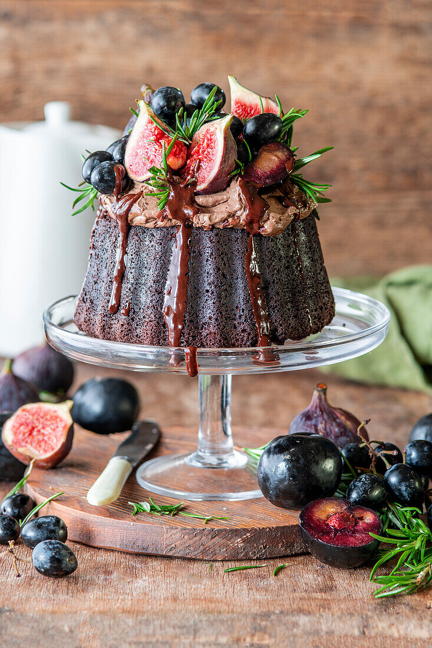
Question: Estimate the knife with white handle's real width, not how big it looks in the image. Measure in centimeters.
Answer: 1.7

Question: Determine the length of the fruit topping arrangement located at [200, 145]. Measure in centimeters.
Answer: 15.3

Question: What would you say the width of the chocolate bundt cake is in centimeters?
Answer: 16.5

